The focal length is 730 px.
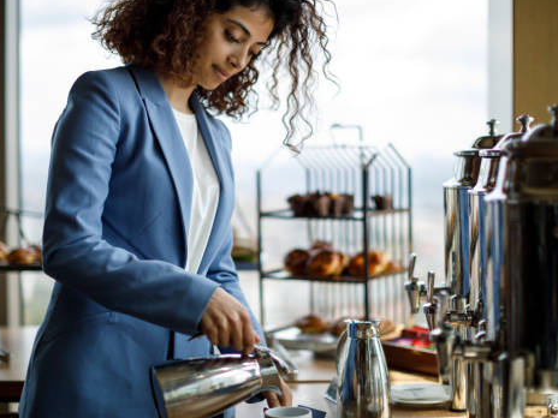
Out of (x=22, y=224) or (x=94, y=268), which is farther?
(x=22, y=224)

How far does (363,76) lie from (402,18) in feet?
1.05

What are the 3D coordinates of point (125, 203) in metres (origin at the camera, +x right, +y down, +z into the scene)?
(-0.28, -0.01, 1.31)

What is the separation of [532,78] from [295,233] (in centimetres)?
128

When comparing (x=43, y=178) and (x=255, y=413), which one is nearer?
(x=255, y=413)

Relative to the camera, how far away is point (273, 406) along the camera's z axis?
1.33m

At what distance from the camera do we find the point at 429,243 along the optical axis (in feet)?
12.3

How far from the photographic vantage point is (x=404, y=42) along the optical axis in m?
3.38

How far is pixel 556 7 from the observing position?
264 centimetres

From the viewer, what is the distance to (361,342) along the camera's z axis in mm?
1404

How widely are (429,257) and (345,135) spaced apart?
0.77 metres

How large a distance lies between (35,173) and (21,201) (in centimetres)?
16

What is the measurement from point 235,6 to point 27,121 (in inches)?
95.2

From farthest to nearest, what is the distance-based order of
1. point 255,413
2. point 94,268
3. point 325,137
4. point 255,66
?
point 325,137 > point 255,66 > point 255,413 > point 94,268

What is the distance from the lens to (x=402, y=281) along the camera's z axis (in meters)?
3.32

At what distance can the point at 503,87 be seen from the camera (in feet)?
9.39

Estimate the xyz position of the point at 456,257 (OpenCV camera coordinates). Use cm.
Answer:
(35, 9, 143)

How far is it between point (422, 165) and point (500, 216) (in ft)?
8.25

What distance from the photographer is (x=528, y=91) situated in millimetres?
2686

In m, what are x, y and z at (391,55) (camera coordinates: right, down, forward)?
(0.52, -0.71, 3.39)

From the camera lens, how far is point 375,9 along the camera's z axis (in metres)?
3.37

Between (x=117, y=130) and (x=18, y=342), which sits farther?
(x=18, y=342)

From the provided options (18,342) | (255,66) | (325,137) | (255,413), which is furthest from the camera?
(325,137)
